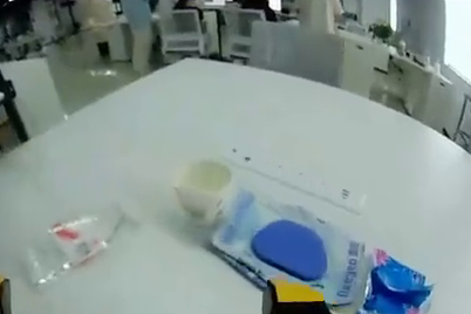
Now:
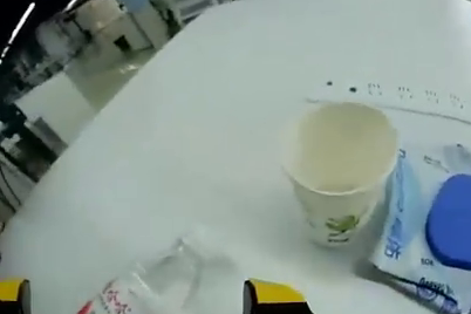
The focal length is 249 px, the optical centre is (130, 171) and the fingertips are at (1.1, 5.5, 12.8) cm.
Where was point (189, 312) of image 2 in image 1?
[110, 243]
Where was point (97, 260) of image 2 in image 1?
[54, 208]
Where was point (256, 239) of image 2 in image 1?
[155, 217]
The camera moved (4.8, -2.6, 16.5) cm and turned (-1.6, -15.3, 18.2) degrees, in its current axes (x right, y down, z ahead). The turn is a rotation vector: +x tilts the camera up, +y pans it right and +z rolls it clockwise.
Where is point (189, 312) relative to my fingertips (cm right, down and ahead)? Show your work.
In image 1: (110, 243)
Lens distortion: too large to triangulate
Estimated depth ≈ 16.3 cm
Right of the camera ≈ 4.5 cm
Down from the camera ≈ 10.7 cm
From the fingertips = (right, down, depth) - fingertips = (4.5, 10.7, 16.3) - (1.1, 5.5, 12.8) = (3.4, 5.2, 3.5) cm
If I closed now, would that point be between the fingertips? no
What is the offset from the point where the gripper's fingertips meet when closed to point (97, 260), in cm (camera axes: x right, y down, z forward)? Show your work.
In image 1: (54, 208)
Lens distortion: small
Without the rotation = (54, 208) rotated by (1.6, 15.3, -18.2) degrees = (135, 210)
Parallax in y = 210 - 260 = -50 px
Pixels from centre = 210 - 171 = 39 px
Depth = (focal length × move down - pixels from centre × move ahead) / parallax = (249 × (-2.6) - 39 × 16.5) / (-50) = (-647.4 - 643.5) / (-50) = -1290.9 / (-50) = 25.8 cm
Right of the camera ≈ -3.6 cm
Down from the camera ≈ 9.8 cm
From the fingertips = (right, down, depth) - fingertips = (-3.6, 9.8, 25.8) - (1.1, 5.5, 12.8) = (-4.7, 4.3, 13.0) cm
If I closed now, would that point be between the fingertips? no
